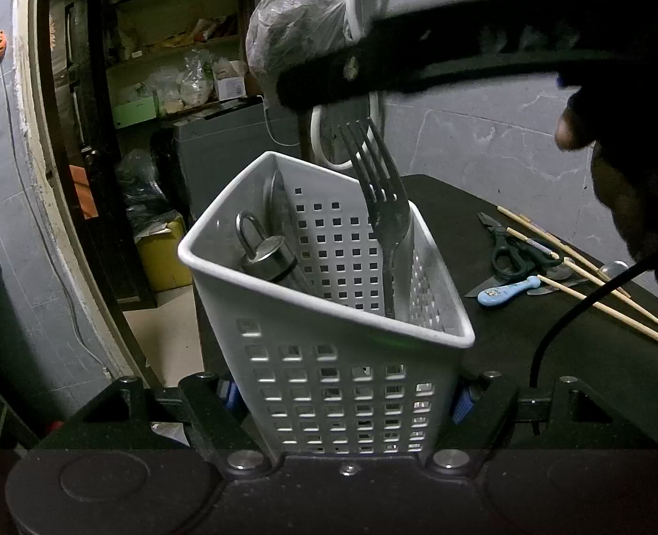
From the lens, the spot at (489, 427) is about 68 mm away.
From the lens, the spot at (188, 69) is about 1661 mm away.
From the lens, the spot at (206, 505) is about 46 mm away.
